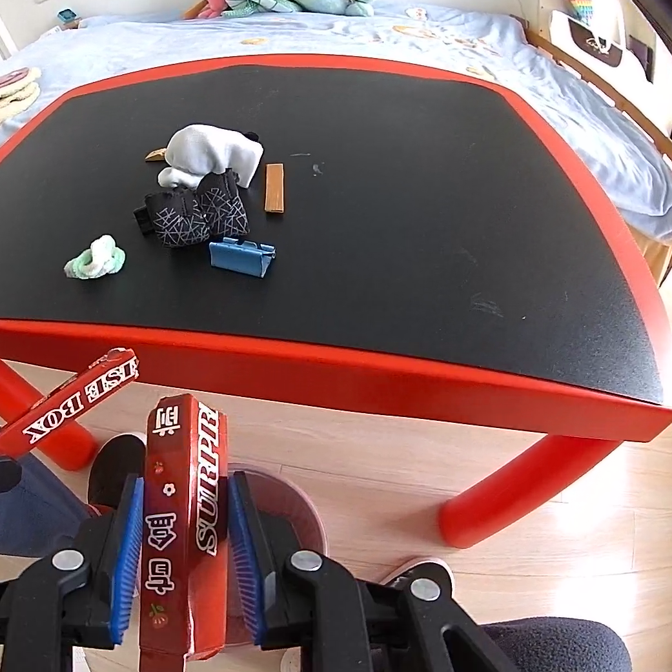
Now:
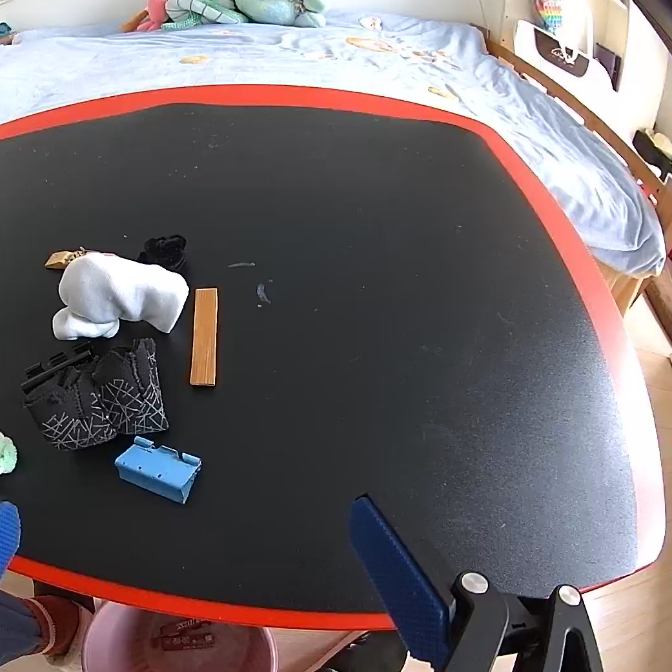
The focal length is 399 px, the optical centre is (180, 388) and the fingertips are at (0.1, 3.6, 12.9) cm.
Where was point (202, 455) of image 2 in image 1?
[276, 247]
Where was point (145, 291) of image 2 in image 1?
[232, 147]
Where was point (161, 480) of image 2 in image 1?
[245, 257]
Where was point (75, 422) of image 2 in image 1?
[180, 218]
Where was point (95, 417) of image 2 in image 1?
[195, 216]
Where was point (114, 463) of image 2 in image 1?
[208, 249]
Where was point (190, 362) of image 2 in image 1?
[264, 200]
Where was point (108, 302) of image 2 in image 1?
[204, 154]
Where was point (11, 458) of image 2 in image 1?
[120, 258]
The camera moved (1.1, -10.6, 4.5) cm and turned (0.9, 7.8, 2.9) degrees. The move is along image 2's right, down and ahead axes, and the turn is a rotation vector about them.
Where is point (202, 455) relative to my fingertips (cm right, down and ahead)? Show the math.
In image 1: (276, 247)
Lens distortion: small
With the camera's turn undone = (276, 247) rotated by (-0.9, -7.8, -2.9) degrees = (213, 254)
Disparity in y = 254 - 455 = -201 px
Pixels from centre = 254 - 388 = -134 px
Depth = (focal length * move down - pixels from centre * move ahead) / disparity = (399 * (-10.6) - (-134) * 4.5) / (-201) = (-4229.4 - (-603)) / (-201) = -3626.4 / (-201) = 18.0 cm
Right of the camera = (x - centre x) * depth / focal length = (202 - 180) * 18.0 / 399 = 1.0 cm
Down from the camera = (y - centre y) * depth / focal length = (455 - 388) * 18.0 / 399 = 3.0 cm
Offset = (right, down, depth) - fingertips = (1.0, 3.0, 18.0) - (0.1, 3.6, 12.9) = (0.9, -0.6, 5.1) cm
Between the fingers? no
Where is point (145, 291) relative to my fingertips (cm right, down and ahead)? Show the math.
In image 1: (232, 147)
Lens distortion: too large to triangulate
Estimated depth ≈ 17.9 cm
Right of the camera ≈ -1.6 cm
Down from the camera ≈ -4.5 cm
Offset = (right, down, depth) - fingertips = (-1.6, -4.5, 17.9) - (0.1, 3.6, 12.9) = (-1.7, -8.1, 5.0) cm
Between the fingers? no
